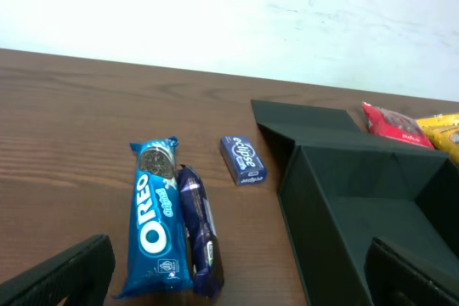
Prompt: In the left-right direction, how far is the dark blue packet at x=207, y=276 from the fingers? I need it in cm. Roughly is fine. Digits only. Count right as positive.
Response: -2

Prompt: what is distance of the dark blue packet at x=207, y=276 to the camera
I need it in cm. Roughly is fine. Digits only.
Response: 22

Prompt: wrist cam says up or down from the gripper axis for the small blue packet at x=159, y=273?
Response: down

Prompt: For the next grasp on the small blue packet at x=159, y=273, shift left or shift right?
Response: left

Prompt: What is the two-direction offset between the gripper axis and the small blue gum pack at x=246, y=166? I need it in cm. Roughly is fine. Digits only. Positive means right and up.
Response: 1, -9

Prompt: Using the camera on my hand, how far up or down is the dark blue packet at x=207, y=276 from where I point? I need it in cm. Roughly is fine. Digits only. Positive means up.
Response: -11

